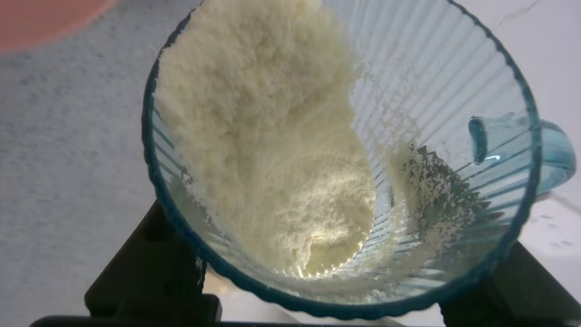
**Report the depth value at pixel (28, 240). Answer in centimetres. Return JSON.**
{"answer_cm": 26.5}

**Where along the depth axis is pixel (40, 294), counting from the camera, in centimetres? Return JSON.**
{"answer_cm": 32.7}

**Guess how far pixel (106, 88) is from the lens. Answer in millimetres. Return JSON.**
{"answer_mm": 247}

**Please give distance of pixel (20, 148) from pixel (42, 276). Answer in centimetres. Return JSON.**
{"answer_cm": 18.4}

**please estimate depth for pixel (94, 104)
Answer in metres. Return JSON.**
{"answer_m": 0.245}

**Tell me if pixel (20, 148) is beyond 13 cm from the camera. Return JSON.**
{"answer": true}

